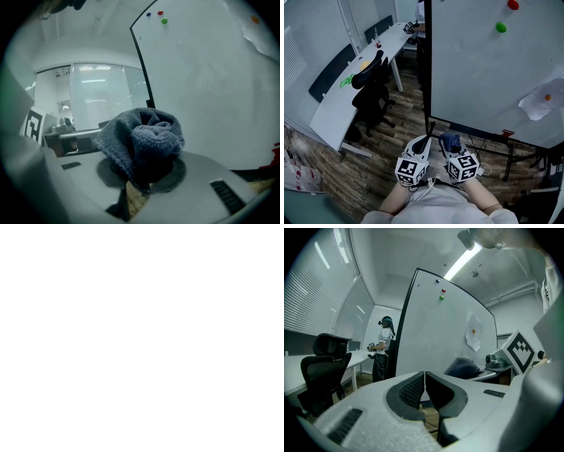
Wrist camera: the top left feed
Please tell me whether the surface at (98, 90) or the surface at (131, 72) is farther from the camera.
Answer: The more distant is the surface at (131, 72).
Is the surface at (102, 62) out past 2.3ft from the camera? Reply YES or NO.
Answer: YES.
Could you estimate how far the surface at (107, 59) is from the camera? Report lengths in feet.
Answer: 4.4ft from the camera.
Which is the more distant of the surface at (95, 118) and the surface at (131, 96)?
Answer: The surface at (131, 96), I'd say.
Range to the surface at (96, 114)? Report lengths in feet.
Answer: About 4.0ft from the camera.
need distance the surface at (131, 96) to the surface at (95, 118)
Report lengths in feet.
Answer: Looks like 3.4ft.
